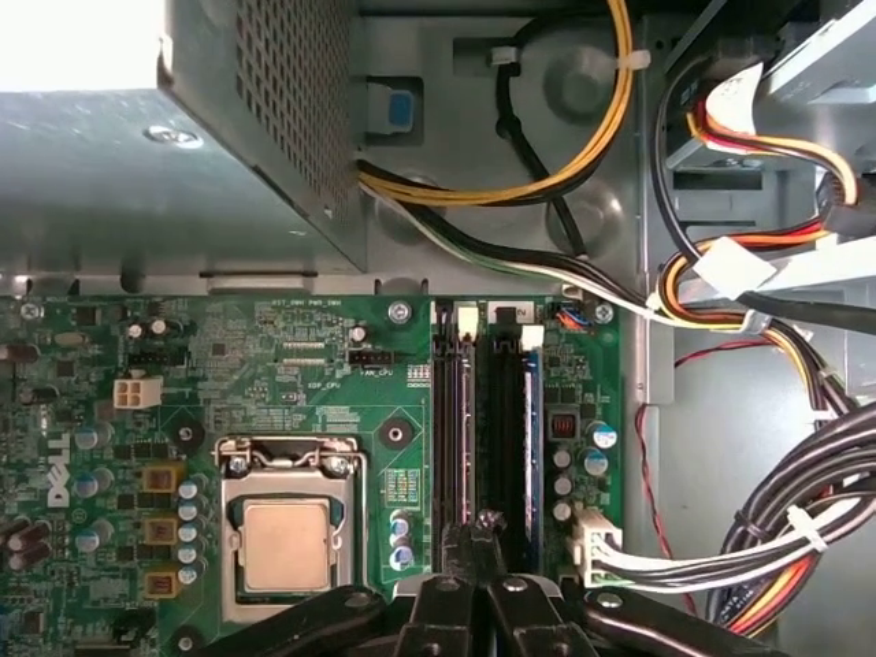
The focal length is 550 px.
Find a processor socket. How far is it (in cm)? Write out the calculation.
Position in the image: (284, 555)
Edge pixels: (285, 500), (285, 593)
Apparent size = 593 - 500 = 93 px
True size: about 3.2 cm
Depth = focal length * true size / apparent size = 550 * 3.2 / 93 = 18.9 cm
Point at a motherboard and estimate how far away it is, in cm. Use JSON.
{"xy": [221, 459], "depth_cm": 18.9}
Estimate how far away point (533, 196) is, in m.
0.168
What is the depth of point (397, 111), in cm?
20.3
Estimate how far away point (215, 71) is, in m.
0.065
